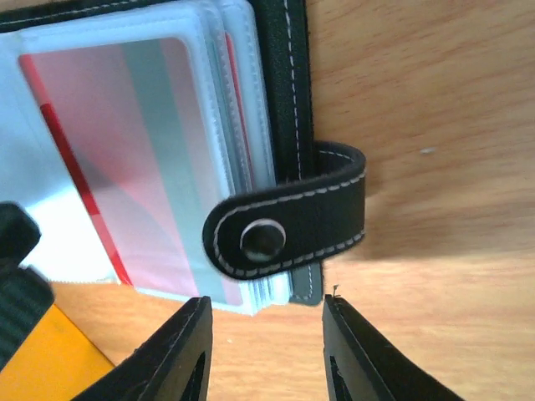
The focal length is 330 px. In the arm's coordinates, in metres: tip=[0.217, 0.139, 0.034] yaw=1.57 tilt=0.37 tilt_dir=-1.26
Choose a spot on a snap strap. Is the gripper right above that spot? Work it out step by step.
Snap strap: pixel (290, 225)
Going straight down, the gripper lands at: (286, 271)
Error right in the image: about 0.006 m
Error up in the image: about 0.036 m
Image right, in the arm's axes = (cos(yaw), sin(yaw)) = (cos(1.57), sin(1.57)) = (0.001, 1.000)
Image up, in the arm's axes = (-sin(yaw), cos(yaw)) = (-1.000, 0.001)
Move = error right * image right + error up * image up = 0.006 * (0.001, 1.000) + 0.036 * (-1.000, 0.001) = (-0.036, 0.006) m
Goal = tip + move = (0.217, 0.139) + (-0.036, 0.006) = (0.181, 0.145) m
Distance to move = sqrt((-0.036)^2 + 0.006^2) = 0.036 m
Lined up (within 0.02 m)? 0.036 >= 0.02, so no
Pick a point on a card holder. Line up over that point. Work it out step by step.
Card holder: pixel (268, 231)
Going straight down, the gripper lands at: (286, 271)
Error right in the image: about 0.002 m
Error up in the image: about 0.035 m
Image right, in the arm's axes = (cos(yaw), sin(yaw)) = (cos(1.57), sin(1.57)) = (0.001, 1.000)
Image up, in the arm's axes = (-sin(yaw), cos(yaw)) = (-1.000, 0.001)
Move = error right * image right + error up * image up = 0.002 * (0.001, 1.000) + 0.035 * (-1.000, 0.001) = (-0.035, 0.002) m
Goal = tip + move = (0.217, 0.139) + (-0.035, 0.002) = (0.182, 0.141) m
Distance to move = sqrt((-0.035)^2 + 0.002^2) = 0.035 m
Lined up before the move (within 0.02 m)? 0.035 >= 0.02, so no
